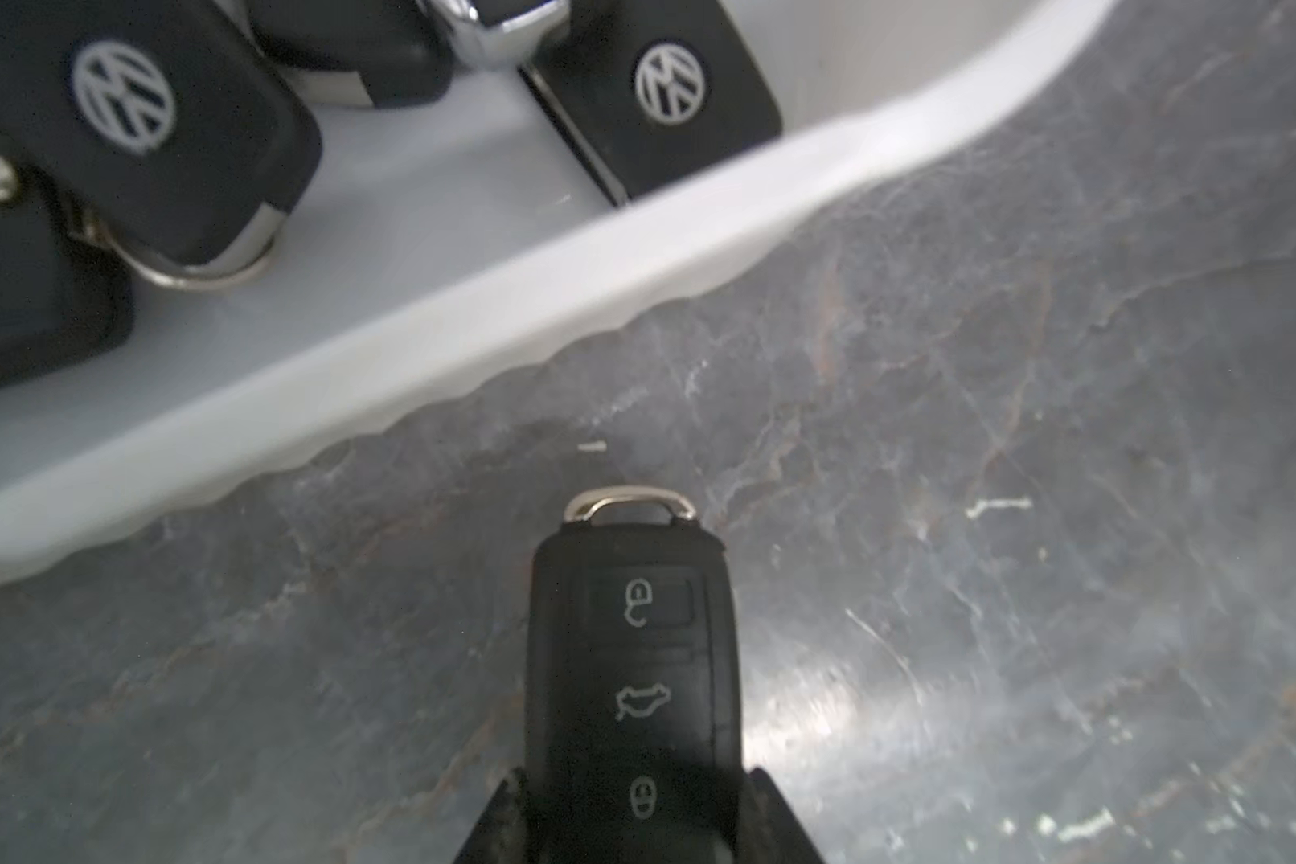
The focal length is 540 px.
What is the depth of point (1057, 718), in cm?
12.3
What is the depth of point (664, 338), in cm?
11.1
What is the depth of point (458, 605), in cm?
11.0
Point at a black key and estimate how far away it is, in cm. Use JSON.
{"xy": [631, 631], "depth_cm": 8.7}
